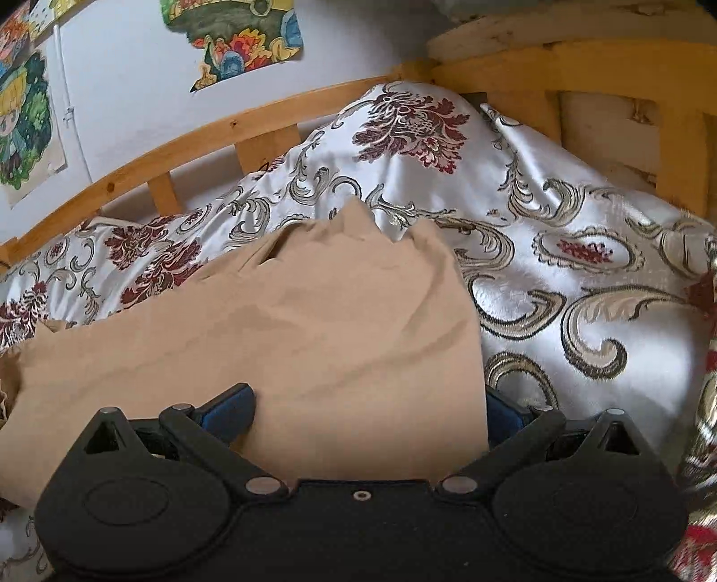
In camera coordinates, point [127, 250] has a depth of 496 mm.
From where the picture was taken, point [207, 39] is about 446 mm away.
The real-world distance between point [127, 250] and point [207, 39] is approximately 445 mm.
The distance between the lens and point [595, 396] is 95 mm.
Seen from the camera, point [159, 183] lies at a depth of 520 mm.
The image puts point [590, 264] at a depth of 156 mm.
